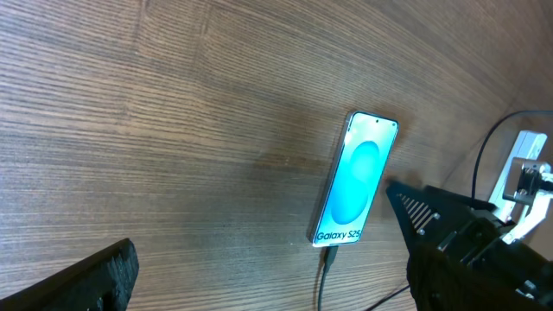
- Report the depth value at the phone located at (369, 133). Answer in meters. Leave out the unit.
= 0.274
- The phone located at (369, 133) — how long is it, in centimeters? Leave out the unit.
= 14.3
